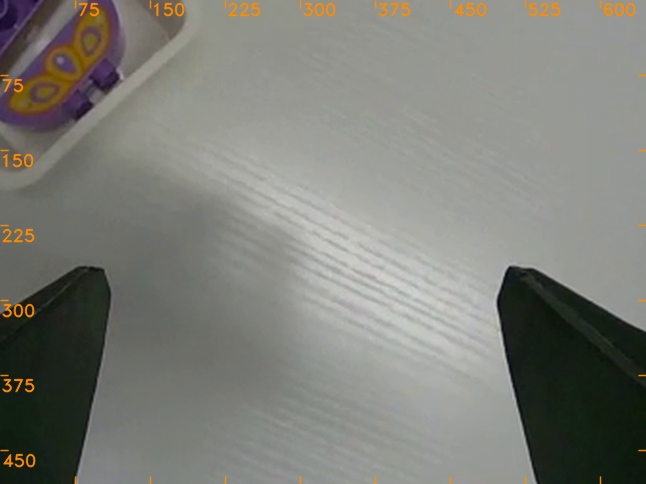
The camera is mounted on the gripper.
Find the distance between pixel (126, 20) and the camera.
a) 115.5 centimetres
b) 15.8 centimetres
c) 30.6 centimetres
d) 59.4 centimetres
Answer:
c
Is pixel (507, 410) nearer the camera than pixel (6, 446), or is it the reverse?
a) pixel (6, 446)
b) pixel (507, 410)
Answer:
a
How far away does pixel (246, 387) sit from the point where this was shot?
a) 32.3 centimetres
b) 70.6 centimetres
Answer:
a
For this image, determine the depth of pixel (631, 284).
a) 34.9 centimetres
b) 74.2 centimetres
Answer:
a
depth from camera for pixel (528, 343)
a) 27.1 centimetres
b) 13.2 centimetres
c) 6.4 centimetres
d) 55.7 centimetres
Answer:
b
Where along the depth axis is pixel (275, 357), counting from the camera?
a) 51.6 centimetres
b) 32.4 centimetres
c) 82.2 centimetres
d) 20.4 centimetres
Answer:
b
